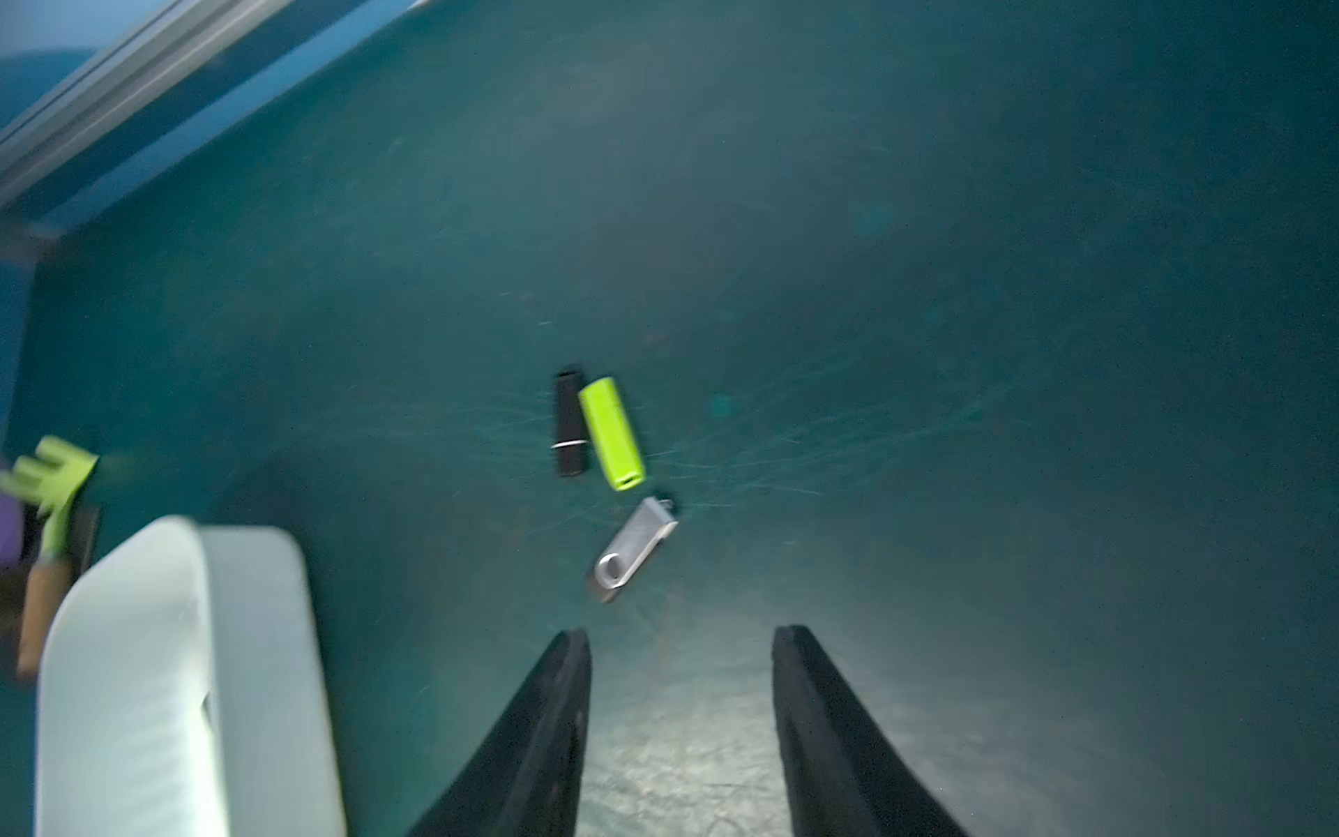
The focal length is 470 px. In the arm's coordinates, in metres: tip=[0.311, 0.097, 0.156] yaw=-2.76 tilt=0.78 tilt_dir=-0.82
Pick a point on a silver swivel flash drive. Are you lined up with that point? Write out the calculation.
Silver swivel flash drive: pixel (632, 552)
Where the gripper would land if lowered straight down: (771, 589)
Error right in the image ≈ -0.073 m
Error up in the image ≈ 0.015 m
Image right, in the arm's axes = (cos(yaw), sin(yaw)) = (cos(-2.76), sin(-2.76)) = (-0.928, -0.372)
Image up, in the arm's axes = (-sin(yaw), cos(yaw)) = (0.372, -0.928)
Move = error right * image right + error up * image up = -0.073 * (-0.928, -0.372) + 0.015 * (0.372, -0.928) = (0.073, 0.013) m
Target = tip + move = (0.311, 0.097) + (0.073, 0.013) = (0.384, 0.110) m
Distance to move = sqrt(0.073^2 + 0.013^2) = 0.074 m
Lined up (within 0.02 m)? 0.074 >= 0.02, so no
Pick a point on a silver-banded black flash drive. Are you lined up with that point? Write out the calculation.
Silver-banded black flash drive: pixel (570, 423)
Where the gripper would land if lowered straight down: (771, 589)
Error right in the image ≈ -0.111 m
Error up in the image ≈ 0.082 m
Image right, in the arm's axes = (cos(yaw), sin(yaw)) = (cos(-2.76), sin(-2.76)) = (-0.928, -0.372)
Image up, in the arm's axes = (-sin(yaw), cos(yaw)) = (0.372, -0.928)
Move = error right * image right + error up * image up = -0.111 * (-0.928, -0.372) + 0.082 * (0.372, -0.928) = (0.134, -0.035) m
Target = tip + move = (0.311, 0.097) + (0.134, -0.035) = (0.445, 0.062) m
Distance to move = sqrt(0.134^2 + (-0.035)^2) = 0.138 m
Lined up (within 0.02 m)? 0.138 >= 0.02, so no
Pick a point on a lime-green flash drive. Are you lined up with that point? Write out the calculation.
Lime-green flash drive: pixel (611, 434)
Where the gripper would land if lowered straight down: (771, 589)
Error right in the image ≈ -0.084 m
Error up in the image ≈ 0.075 m
Image right, in the arm's axes = (cos(yaw), sin(yaw)) = (cos(-2.76), sin(-2.76)) = (-0.928, -0.372)
Image up, in the arm's axes = (-sin(yaw), cos(yaw)) = (0.372, -0.928)
Move = error right * image right + error up * image up = -0.084 * (-0.928, -0.372) + 0.075 * (0.372, -0.928) = (0.106, -0.038) m
Target = tip + move = (0.311, 0.097) + (0.106, -0.038) = (0.417, 0.059) m
Distance to move = sqrt(0.106^2 + (-0.038)^2) = 0.113 m
Lined up (within 0.02 m)? 0.113 >= 0.02, so no
